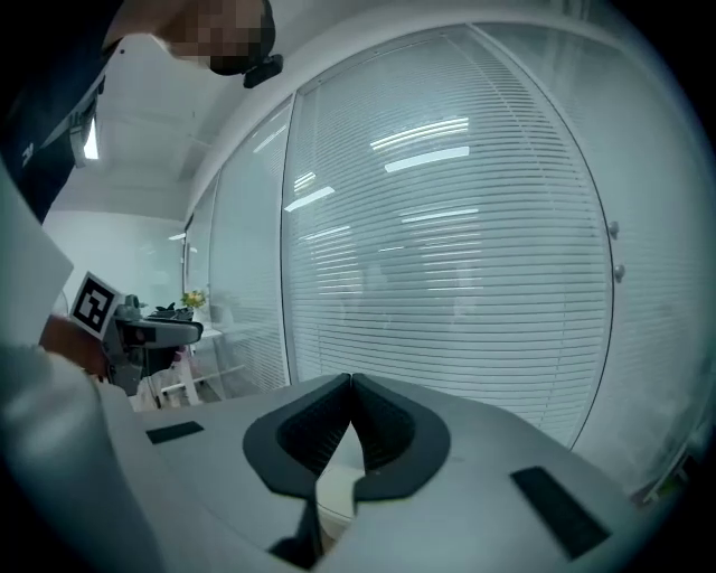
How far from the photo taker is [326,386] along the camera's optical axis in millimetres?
84

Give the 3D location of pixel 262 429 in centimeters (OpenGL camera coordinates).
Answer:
(-3.4, -5.0, -4.4)

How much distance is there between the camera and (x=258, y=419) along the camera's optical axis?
0.05 m

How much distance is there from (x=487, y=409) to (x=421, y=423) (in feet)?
0.11

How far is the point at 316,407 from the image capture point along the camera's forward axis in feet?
0.22

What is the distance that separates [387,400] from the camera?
68 mm

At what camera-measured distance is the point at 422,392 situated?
7.5 cm

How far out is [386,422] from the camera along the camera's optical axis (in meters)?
0.07

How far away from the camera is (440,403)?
0.06 metres

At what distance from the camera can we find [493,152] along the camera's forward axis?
0.22 m

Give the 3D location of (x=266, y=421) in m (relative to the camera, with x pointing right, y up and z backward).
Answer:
(-0.034, -0.050, -0.049)

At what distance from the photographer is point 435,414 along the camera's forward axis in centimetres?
5.5

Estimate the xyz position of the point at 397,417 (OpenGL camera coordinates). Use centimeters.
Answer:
(1.7, -5.6, -6.1)
